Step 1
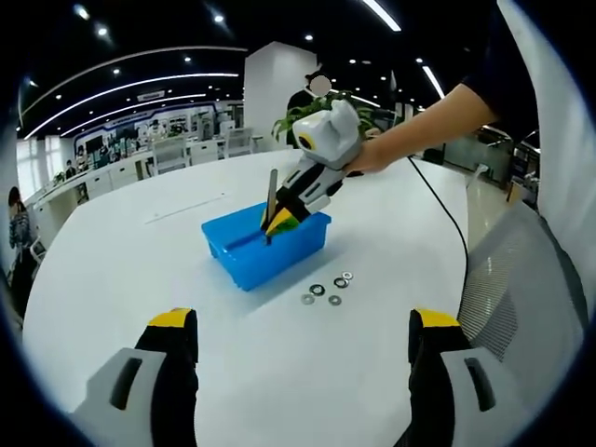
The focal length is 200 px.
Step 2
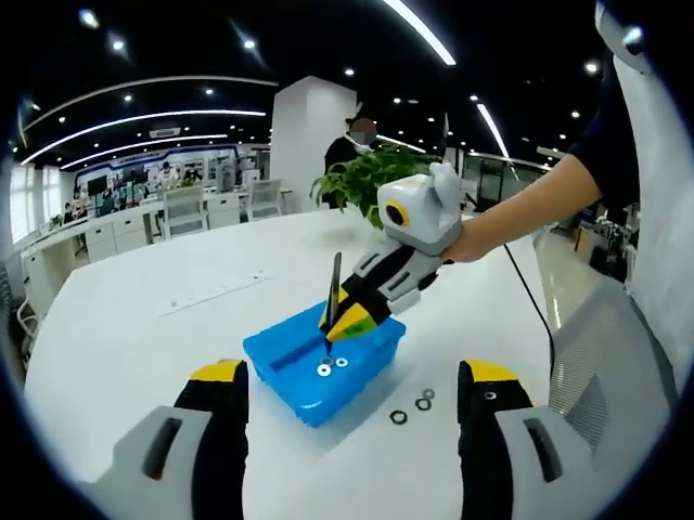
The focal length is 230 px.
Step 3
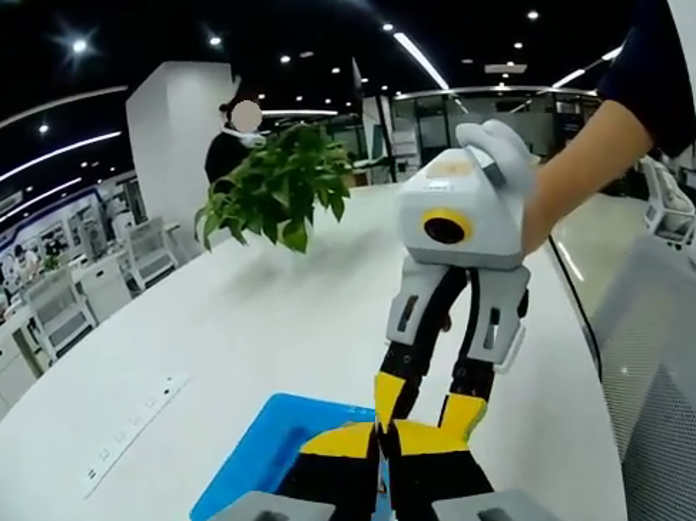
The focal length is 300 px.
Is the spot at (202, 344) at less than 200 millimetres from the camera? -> no
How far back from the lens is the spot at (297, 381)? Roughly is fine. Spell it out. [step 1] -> one hundred thirty-four millimetres
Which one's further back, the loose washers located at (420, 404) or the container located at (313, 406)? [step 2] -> the loose washers
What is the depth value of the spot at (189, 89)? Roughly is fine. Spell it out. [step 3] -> two thousand six hundred thirty-six millimetres
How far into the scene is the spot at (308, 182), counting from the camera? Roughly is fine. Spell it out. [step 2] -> three thousand sixty-nine millimetres
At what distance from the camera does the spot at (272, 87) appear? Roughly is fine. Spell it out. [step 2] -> three thousand one hundred seven millimetres
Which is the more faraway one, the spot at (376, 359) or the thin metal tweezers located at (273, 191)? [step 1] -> the thin metal tweezers located at (273, 191)
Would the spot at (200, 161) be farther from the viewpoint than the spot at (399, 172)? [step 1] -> yes
